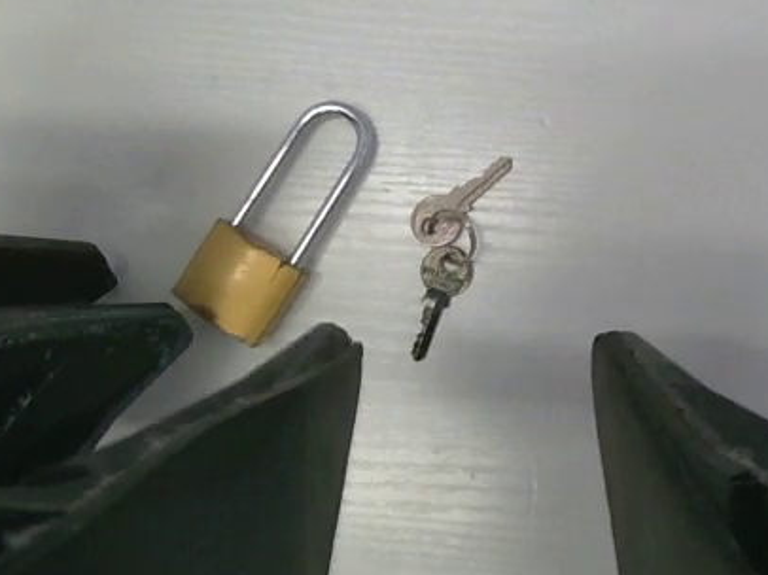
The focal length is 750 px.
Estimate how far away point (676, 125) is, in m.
0.215
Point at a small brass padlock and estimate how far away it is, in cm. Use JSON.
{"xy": [237, 280], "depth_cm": 21.5}
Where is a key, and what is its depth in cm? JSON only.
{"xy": [439, 218], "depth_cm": 22.0}
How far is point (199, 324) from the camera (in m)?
0.225
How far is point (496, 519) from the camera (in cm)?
21.6
